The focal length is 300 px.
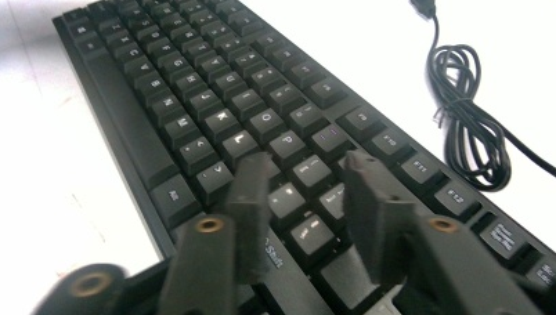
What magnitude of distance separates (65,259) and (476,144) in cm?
21.6

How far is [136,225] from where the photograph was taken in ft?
0.481

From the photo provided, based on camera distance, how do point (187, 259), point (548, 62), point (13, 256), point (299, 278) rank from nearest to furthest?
point (187, 259) < point (299, 278) < point (13, 256) < point (548, 62)

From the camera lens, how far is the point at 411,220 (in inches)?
2.78

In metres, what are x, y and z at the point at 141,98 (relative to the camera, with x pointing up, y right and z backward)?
(0.034, -0.079, -0.176)

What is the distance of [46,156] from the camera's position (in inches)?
6.78

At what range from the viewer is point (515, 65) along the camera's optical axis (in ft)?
0.704

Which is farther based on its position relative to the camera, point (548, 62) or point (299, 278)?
point (548, 62)

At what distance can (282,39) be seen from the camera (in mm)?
202

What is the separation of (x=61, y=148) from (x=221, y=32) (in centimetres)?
12.2

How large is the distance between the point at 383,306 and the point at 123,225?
0.401 ft

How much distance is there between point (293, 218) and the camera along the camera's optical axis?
0.127 meters

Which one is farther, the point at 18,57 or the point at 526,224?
the point at 18,57

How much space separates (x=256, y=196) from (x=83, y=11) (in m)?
0.241

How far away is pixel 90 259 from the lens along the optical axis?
0.451 feet

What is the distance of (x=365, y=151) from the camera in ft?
0.479

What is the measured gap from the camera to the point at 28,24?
0.826 ft

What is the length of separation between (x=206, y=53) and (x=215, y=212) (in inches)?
4.31

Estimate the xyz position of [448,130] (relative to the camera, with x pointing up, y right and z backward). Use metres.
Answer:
(0.016, 0.102, -0.178)

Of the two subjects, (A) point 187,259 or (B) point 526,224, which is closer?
(A) point 187,259

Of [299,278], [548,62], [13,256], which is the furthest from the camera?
[548,62]

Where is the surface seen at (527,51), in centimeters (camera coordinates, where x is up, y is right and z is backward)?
(8.0, 18.8, -22.4)

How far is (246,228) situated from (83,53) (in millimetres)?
195
